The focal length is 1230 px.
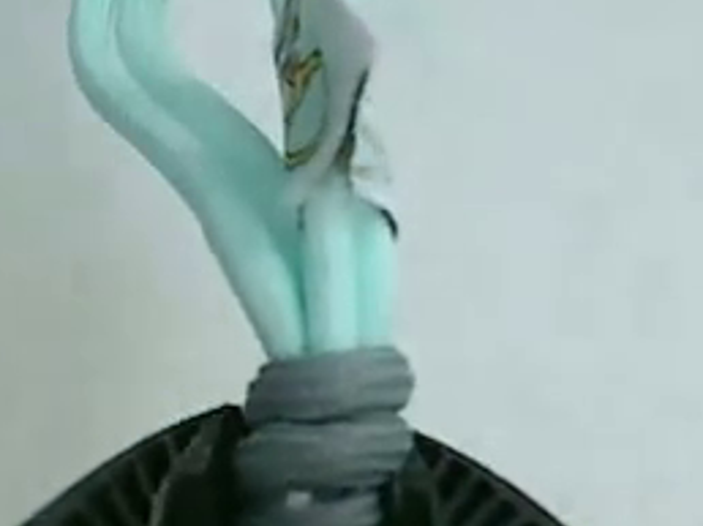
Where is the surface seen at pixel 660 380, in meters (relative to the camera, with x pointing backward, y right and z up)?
(-0.338, 0.085, -0.032)

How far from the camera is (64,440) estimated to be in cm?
33.0

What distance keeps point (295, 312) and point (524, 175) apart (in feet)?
0.764

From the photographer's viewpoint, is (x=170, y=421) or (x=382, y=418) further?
(x=170, y=421)

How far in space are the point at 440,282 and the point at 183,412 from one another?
0.080 m

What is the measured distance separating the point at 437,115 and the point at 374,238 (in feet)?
0.778

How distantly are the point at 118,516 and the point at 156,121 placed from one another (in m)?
0.050

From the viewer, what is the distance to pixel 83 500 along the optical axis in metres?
0.120

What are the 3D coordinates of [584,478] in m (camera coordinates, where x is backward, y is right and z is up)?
(-0.327, 0.062, -0.057)

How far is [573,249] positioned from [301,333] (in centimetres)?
22.7

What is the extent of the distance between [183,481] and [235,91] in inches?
10.19

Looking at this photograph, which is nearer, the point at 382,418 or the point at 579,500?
the point at 382,418

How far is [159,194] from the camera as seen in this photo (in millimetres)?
357

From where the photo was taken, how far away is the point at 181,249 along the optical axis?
0.351 meters

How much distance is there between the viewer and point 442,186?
0.359 m

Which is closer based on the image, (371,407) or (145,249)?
(371,407)

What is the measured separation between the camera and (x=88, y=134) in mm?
364

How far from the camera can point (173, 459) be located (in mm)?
130

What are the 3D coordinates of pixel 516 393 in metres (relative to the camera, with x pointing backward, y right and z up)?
(-0.336, 0.045, -0.036)

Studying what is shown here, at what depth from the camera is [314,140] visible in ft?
0.440

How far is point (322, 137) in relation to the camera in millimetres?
133
